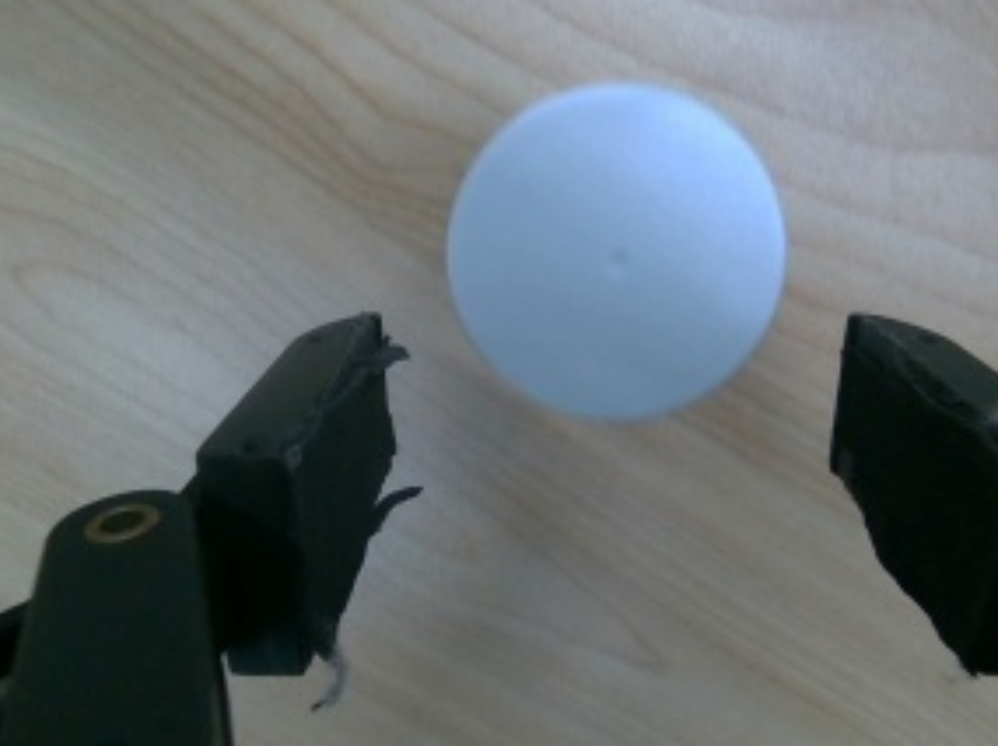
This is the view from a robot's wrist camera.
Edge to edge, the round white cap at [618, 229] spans 3.9 centimeters.
